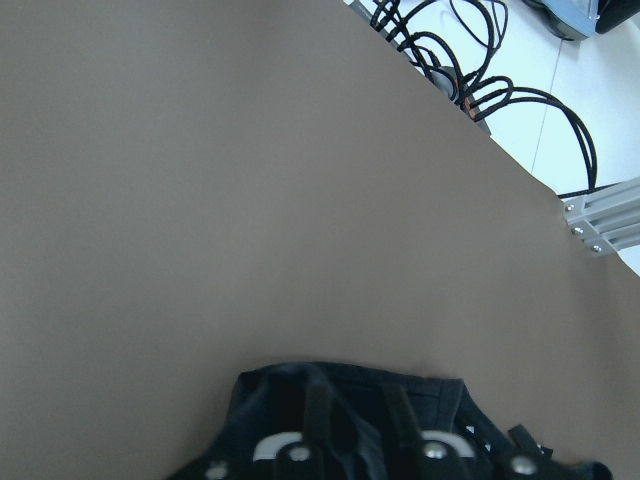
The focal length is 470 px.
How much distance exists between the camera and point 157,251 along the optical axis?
220mm

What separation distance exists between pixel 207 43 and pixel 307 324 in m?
0.179

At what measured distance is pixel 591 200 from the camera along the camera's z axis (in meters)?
0.455

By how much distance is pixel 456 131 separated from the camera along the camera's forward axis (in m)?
0.404

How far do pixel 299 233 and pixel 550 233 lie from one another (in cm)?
28.3

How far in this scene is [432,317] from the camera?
31.9 centimetres

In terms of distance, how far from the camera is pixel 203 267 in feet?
0.758

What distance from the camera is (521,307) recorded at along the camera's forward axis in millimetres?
381

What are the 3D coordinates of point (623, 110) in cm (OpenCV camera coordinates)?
(49.2, -21.5, 75.2)

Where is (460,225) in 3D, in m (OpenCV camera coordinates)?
(0.110, -0.013, 0.366)

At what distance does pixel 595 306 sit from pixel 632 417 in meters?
0.106

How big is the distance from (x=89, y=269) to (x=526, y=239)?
35.4 cm

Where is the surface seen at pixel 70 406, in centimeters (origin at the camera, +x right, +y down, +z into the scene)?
(-9.9, 6.5, 18.4)

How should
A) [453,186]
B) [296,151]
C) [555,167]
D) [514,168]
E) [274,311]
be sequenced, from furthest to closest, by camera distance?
[555,167]
[514,168]
[453,186]
[296,151]
[274,311]

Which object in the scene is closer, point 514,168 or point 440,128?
point 440,128

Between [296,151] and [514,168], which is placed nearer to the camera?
[296,151]

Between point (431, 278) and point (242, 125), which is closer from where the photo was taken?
point (242, 125)

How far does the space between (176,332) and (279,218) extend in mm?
88

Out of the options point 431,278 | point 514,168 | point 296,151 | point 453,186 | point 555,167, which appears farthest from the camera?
point 555,167

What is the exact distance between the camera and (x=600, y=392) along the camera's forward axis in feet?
1.357

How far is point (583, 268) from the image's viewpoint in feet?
1.488

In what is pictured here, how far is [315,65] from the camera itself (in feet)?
1.082

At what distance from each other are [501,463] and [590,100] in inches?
29.25
